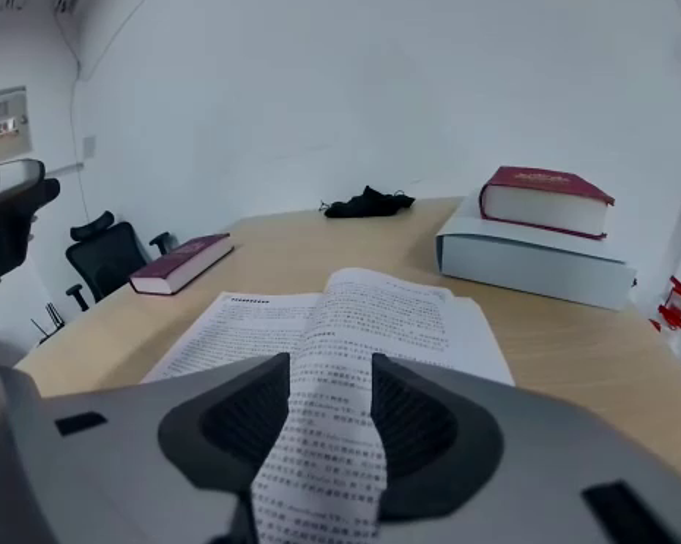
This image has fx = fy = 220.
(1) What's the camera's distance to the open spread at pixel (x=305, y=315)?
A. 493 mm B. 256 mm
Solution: B. 256 mm
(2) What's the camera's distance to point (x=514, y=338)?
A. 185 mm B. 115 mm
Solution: A. 185 mm
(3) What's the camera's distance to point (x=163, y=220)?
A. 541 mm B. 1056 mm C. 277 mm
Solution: B. 1056 mm
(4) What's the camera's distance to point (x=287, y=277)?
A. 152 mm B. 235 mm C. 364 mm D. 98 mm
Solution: C. 364 mm
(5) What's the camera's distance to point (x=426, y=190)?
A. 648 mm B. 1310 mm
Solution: A. 648 mm
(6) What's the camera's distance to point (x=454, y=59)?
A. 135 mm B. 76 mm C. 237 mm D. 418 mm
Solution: D. 418 mm
